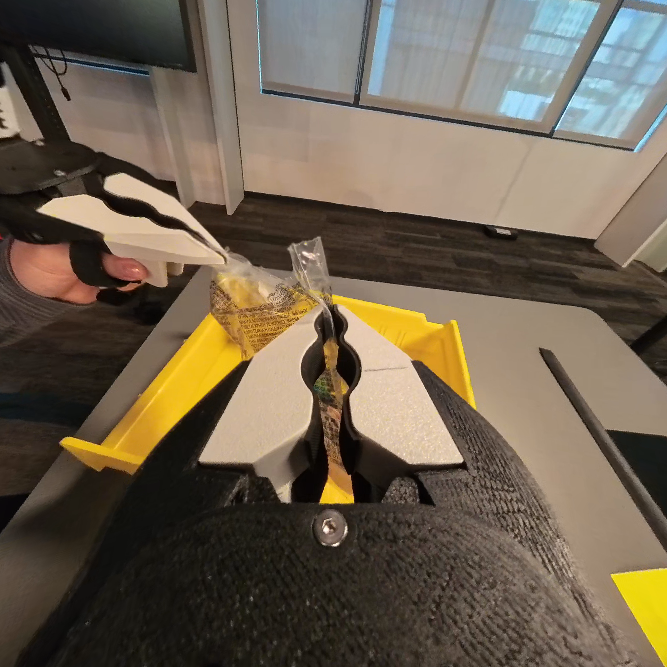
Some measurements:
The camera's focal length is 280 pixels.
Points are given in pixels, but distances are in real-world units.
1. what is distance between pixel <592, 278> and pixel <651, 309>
0.40 m
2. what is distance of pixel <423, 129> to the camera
2.15 m
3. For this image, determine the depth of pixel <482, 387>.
0.38 m
